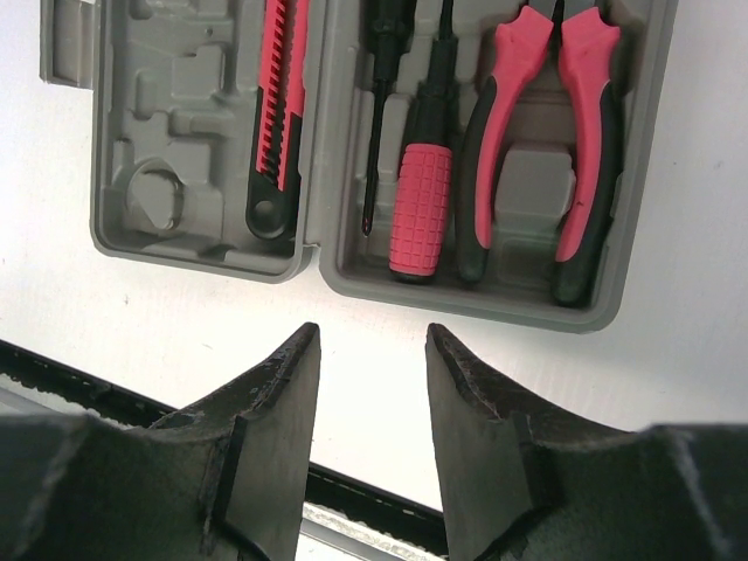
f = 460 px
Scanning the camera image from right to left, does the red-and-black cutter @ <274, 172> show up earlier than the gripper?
No
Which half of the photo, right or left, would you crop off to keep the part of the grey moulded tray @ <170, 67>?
Right
